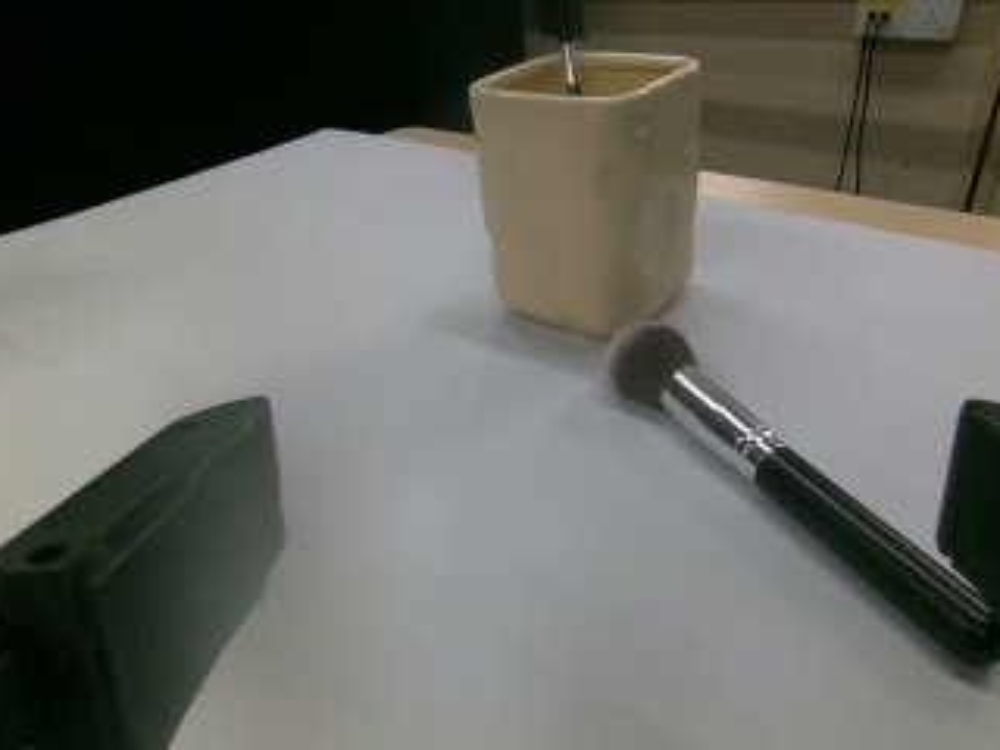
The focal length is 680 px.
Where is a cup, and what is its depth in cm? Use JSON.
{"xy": [585, 189], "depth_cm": 26.9}
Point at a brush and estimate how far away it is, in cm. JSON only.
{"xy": [798, 495], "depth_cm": 21.0}
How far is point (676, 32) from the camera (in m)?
1.47
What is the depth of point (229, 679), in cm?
18.8
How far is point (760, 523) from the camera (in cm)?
21.8
